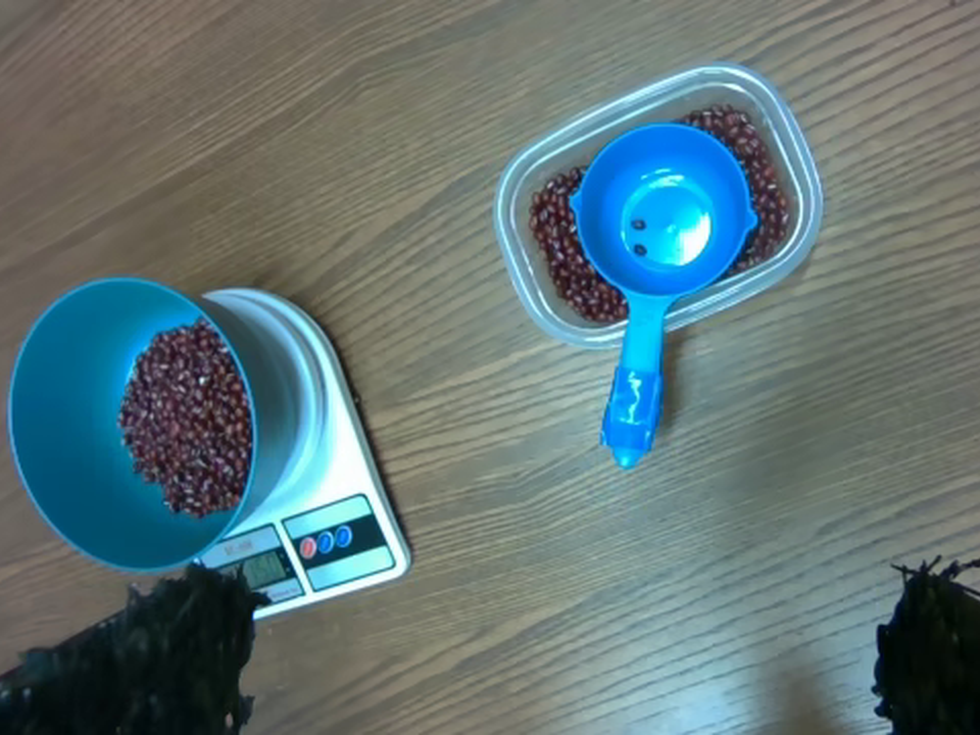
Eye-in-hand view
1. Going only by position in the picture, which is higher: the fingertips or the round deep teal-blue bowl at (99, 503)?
The round deep teal-blue bowl at (99, 503).
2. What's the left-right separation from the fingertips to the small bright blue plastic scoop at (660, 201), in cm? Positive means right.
4.5
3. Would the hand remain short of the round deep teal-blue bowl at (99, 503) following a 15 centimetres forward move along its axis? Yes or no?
Yes.
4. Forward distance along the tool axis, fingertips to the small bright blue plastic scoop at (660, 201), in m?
0.305
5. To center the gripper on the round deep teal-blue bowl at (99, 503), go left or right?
left
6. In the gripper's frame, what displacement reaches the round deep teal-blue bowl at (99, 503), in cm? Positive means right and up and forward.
-29.8, -17.7, 26.1
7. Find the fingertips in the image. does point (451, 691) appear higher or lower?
Lower.
